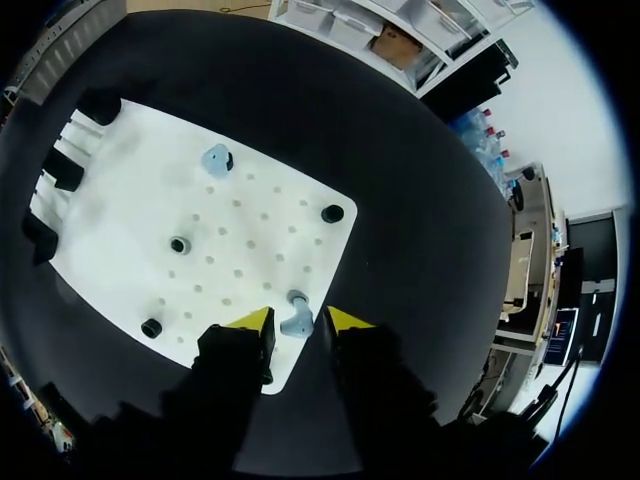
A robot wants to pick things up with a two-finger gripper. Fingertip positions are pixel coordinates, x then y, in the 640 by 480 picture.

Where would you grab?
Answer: [[197, 158], [245, 187]]

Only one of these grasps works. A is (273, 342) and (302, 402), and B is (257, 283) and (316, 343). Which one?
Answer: B

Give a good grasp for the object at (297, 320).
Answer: [[276, 270], [307, 350]]

